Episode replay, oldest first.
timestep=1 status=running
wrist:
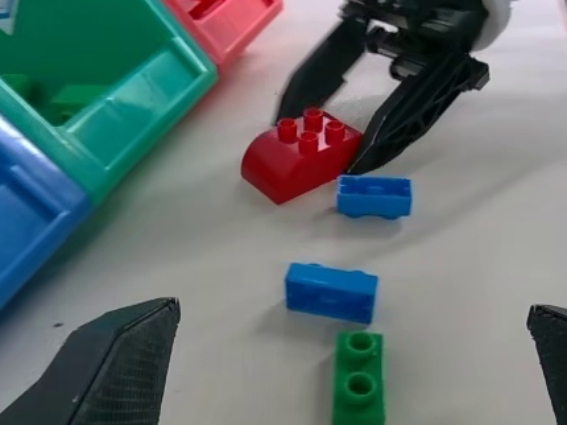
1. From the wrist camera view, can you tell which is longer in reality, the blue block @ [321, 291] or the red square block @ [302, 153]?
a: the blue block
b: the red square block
b: the red square block
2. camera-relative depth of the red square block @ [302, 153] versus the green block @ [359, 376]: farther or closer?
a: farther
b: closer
a: farther
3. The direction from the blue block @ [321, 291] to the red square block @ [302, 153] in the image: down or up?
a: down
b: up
b: up
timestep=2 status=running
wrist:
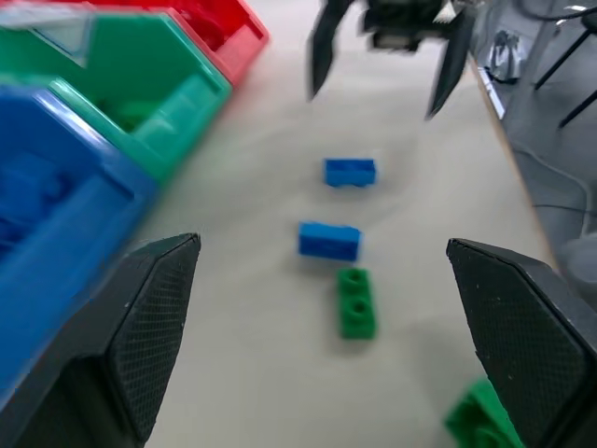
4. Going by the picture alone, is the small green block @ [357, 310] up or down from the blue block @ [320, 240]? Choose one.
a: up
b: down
b: down
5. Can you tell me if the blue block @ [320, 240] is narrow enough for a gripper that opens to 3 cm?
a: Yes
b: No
a: Yes
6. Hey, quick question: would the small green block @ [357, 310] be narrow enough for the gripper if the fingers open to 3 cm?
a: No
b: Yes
b: Yes
